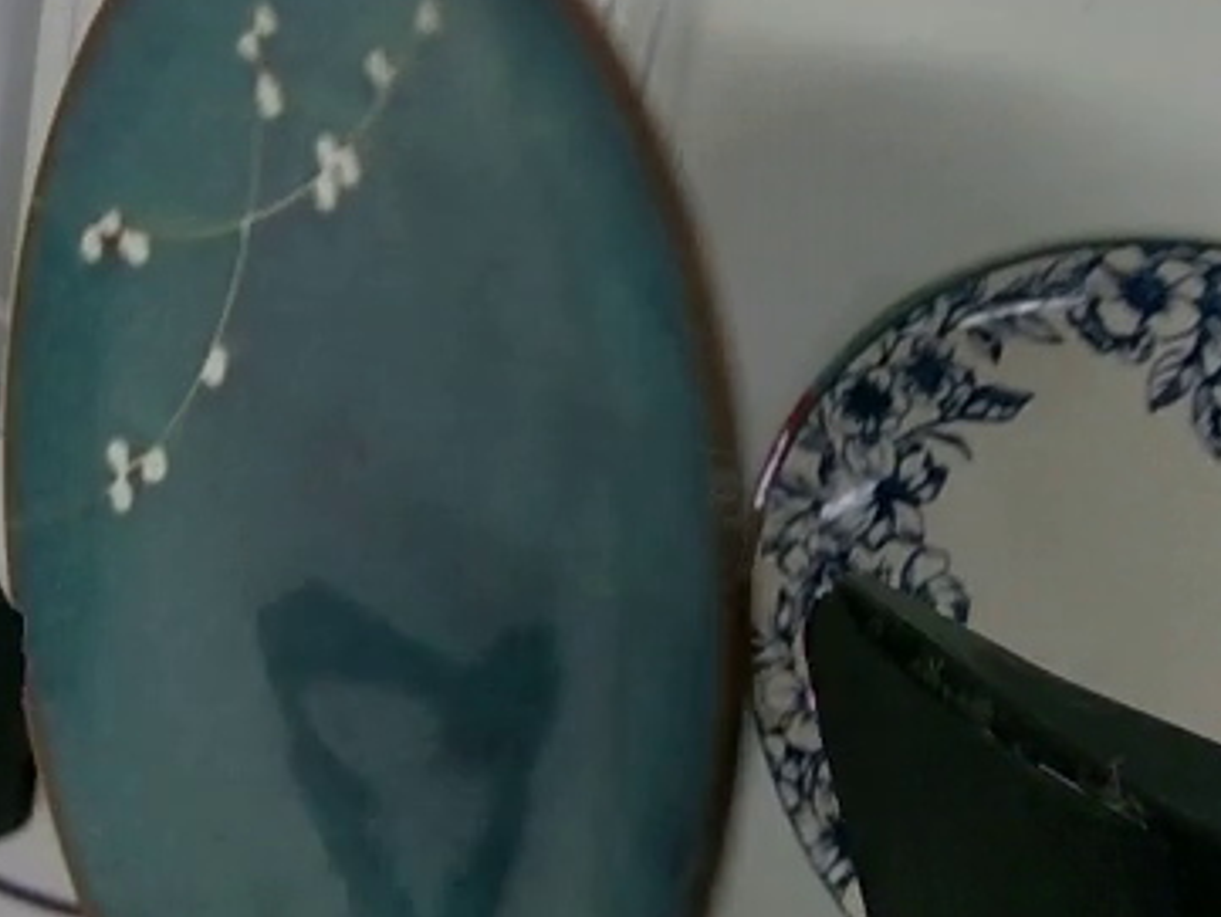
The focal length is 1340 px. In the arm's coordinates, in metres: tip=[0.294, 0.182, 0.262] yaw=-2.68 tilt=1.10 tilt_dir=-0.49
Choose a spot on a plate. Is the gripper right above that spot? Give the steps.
Plate: at (370, 529)
Spot straight below the gripper: (583, 574)
Offset right in the image ≈ -0.043 m
Offset up in the image ≈ 0.003 m
Image right, in the arm's axes = (cos(yaw), sin(yaw)) = (cos(-2.68), sin(-2.68)) = (-0.895, -0.445)
Image up, in the arm's axes = (-sin(yaw), cos(yaw)) = (0.445, -0.895)
Move = offset right × image right + offset up × image up = -0.043 × (-0.895, -0.445) + 0.003 × (0.445, -0.895) = (0.040, 0.016) m
Goal = tip + move = (0.294, 0.182) + (0.040, 0.016) = (0.334, 0.198) m
Length of the move = √(0.040² + 0.016²) = 0.043 m
Lined up (within 0.02 m)? 0.043 ≥ 0.02, so no
